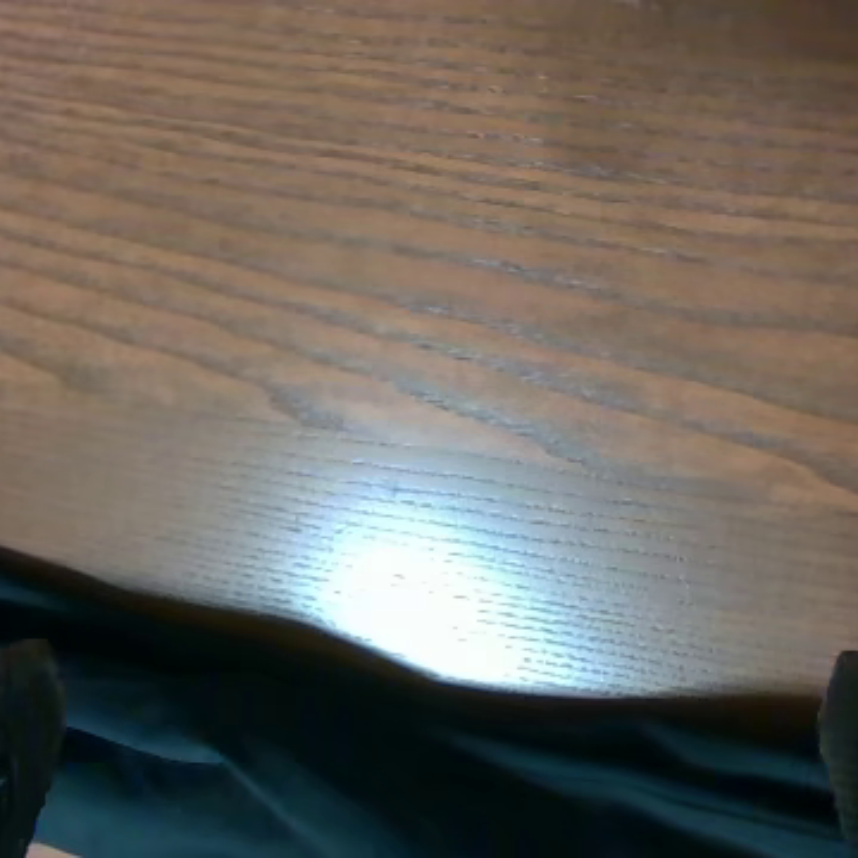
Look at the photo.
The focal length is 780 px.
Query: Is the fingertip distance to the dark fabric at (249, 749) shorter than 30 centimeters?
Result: Yes
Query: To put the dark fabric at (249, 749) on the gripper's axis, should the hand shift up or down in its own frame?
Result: Down
